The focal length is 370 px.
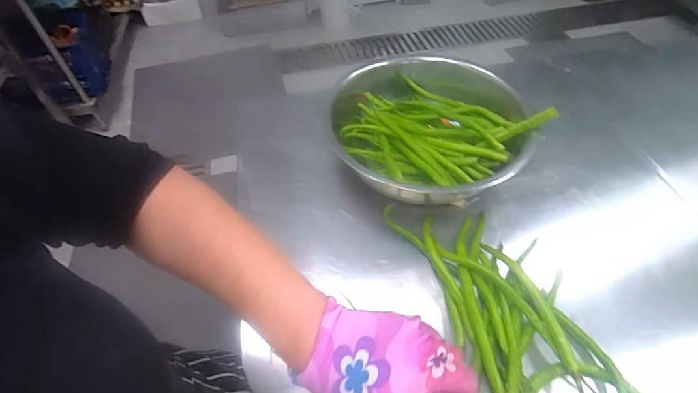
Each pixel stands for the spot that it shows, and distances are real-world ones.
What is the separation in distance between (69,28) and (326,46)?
5.006 feet

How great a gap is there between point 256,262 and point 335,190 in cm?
42.4

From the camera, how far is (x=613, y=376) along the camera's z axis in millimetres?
490

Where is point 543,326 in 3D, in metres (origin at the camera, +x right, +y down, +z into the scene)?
(0.265, 0.178, 0.509)

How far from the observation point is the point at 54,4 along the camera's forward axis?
217.2 centimetres

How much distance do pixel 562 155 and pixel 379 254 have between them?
44.1 cm

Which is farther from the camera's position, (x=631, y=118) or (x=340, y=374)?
(x=631, y=118)

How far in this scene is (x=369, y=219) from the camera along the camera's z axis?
0.665m

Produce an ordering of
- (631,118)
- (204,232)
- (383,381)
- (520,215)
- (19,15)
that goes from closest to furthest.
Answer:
1. (383,381)
2. (204,232)
3. (520,215)
4. (631,118)
5. (19,15)

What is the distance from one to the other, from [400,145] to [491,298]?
30.4 cm

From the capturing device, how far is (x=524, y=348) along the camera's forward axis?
517mm

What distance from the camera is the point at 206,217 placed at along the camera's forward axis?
0.998 ft

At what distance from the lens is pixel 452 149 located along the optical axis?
0.660 metres

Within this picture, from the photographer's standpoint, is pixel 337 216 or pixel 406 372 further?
pixel 337 216

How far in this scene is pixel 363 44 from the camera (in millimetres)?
2569

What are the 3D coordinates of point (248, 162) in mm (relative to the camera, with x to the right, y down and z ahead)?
(-207, -70, 767)

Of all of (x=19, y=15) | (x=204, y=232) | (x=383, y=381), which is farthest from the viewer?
(x=19, y=15)

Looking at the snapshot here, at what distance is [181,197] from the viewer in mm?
304

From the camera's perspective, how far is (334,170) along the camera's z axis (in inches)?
29.16

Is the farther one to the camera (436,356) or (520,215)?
(520,215)

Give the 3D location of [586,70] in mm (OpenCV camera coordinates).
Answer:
(571, -302, 894)

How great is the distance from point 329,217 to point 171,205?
40.7cm

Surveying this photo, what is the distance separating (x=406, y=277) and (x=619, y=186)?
0.444m
